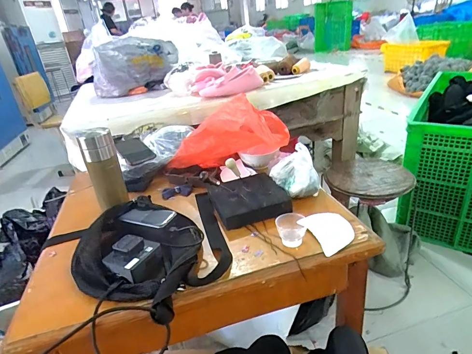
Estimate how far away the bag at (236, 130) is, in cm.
83.0
